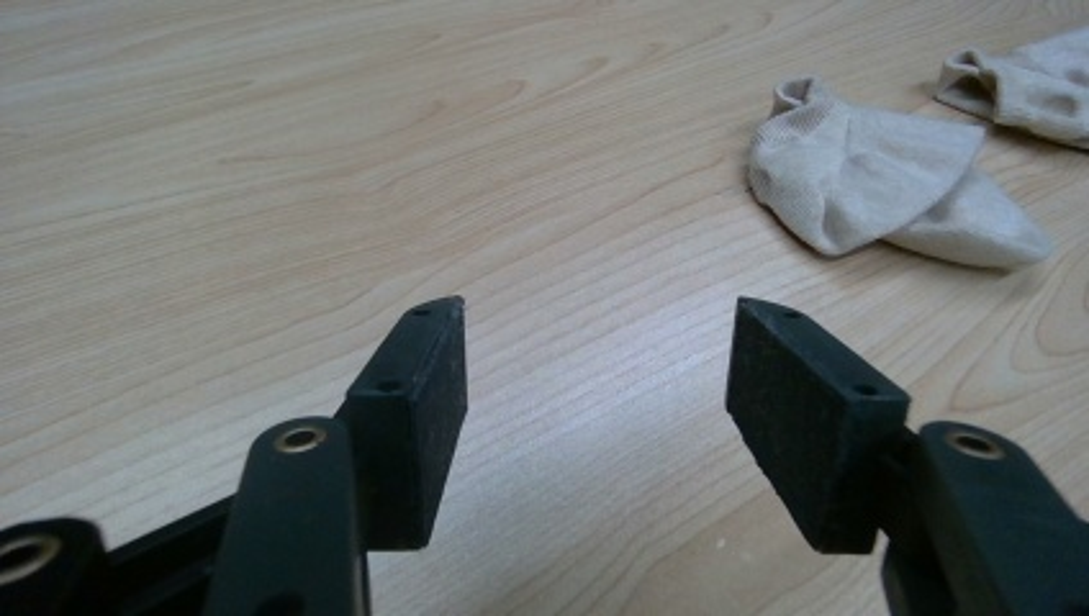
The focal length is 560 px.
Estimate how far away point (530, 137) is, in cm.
24.9
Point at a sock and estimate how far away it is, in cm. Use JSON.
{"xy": [864, 175], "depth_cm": 20.8}
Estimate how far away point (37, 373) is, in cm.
17.0
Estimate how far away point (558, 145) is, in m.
0.25
